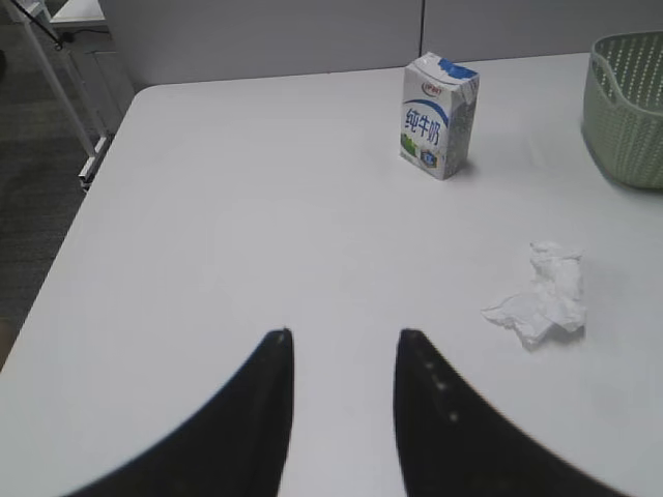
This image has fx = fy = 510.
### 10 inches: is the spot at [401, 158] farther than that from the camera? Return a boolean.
true

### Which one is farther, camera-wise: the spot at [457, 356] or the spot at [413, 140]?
the spot at [413, 140]

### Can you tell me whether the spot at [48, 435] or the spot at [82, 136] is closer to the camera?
the spot at [48, 435]

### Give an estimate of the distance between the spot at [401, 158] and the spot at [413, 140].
1.3 inches

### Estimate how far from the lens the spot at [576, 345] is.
14.4 inches

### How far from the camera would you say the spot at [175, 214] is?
18.8 inches

